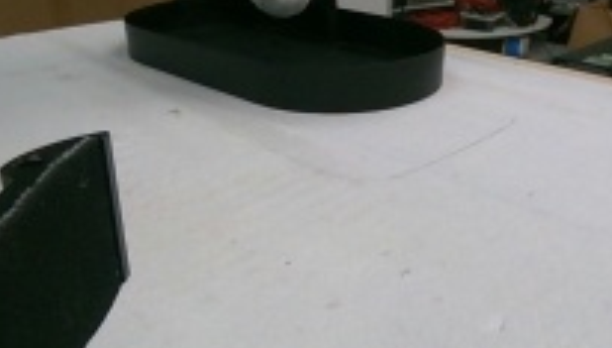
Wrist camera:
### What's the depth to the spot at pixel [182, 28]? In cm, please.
61.2

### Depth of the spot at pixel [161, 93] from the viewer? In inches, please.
17.6

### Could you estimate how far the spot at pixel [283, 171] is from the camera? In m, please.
0.325

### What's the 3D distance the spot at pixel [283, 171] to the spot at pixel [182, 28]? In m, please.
0.335

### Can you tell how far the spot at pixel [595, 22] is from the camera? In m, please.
2.460

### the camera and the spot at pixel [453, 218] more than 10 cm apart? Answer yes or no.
Yes

